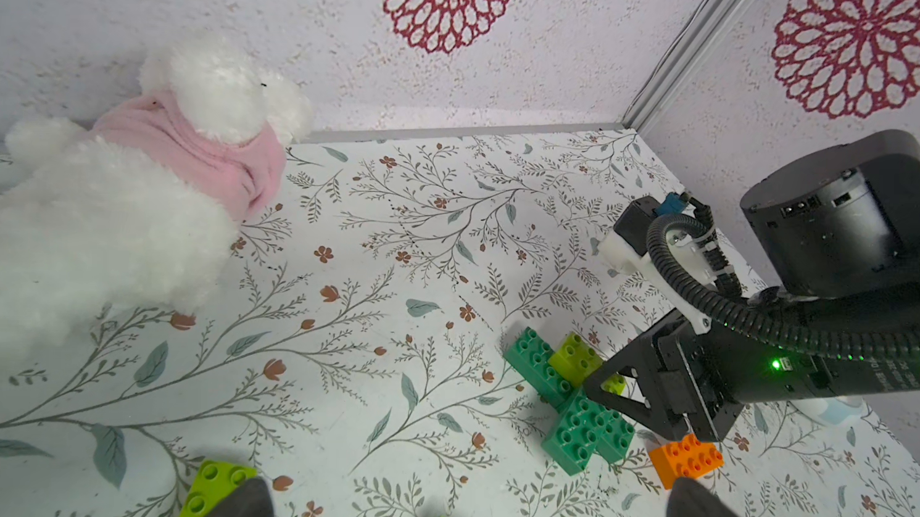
Consider two statements: the orange lego brick @ (x=683, y=459) is to the right of the base green brick @ (x=530, y=353), and the orange lego brick @ (x=683, y=459) is to the left of the base green brick @ (x=530, y=353). Which statement holds, the first claim or the second claim?
[a] the first claim
[b] the second claim
[a] the first claim
From the camera's perspective, if the gripper moves sideways to knock the orange lego brick @ (x=683, y=459) aside, is the gripper side closest to the orange lego brick @ (x=683, y=459) its left or right?
[a] right
[b] left
[a] right
